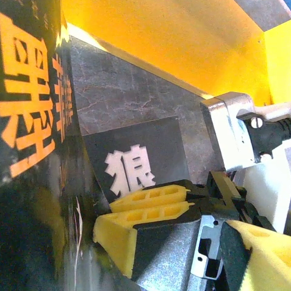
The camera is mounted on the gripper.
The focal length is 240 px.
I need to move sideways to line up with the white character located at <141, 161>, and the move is 10 millimetres right.
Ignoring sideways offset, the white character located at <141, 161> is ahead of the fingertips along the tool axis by 117 millimetres.
